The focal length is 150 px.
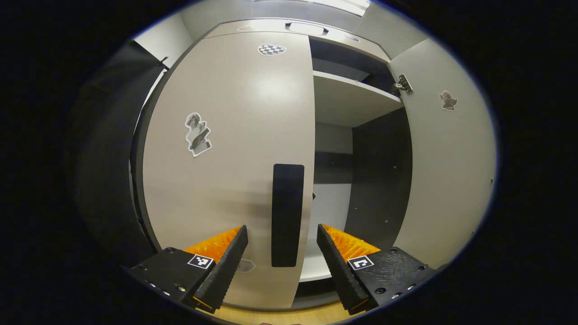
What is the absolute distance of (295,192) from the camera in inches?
5.07

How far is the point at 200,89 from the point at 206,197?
6.36 inches

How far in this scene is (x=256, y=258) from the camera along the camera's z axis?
150 millimetres

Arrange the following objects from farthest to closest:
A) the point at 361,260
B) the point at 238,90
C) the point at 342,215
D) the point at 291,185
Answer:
the point at 342,215
the point at 238,90
the point at 291,185
the point at 361,260

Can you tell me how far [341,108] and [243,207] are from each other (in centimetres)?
32.4

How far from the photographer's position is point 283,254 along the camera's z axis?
12.7cm

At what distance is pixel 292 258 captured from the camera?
128 mm

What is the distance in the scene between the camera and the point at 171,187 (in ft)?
0.45

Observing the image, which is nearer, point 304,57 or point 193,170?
point 193,170

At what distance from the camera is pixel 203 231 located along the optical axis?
5.55 inches

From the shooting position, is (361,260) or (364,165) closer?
(361,260)

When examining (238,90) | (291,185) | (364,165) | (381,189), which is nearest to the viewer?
(291,185)

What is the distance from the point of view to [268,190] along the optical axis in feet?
0.51

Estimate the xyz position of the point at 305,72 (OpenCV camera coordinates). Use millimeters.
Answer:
(25, -152, 168)

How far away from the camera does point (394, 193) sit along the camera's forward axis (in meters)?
0.27

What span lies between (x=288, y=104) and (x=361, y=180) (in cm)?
36.9

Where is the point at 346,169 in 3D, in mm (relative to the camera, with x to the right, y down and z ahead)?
(202, 20, 469)

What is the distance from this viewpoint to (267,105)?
0.520 ft

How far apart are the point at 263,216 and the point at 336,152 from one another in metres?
0.38

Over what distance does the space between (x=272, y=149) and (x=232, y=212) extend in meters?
0.09

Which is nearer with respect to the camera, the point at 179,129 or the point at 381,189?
the point at 179,129

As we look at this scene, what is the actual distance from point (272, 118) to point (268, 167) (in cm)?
6.4

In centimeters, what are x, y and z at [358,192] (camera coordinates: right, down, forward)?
(23.0, 10.2, 42.5)
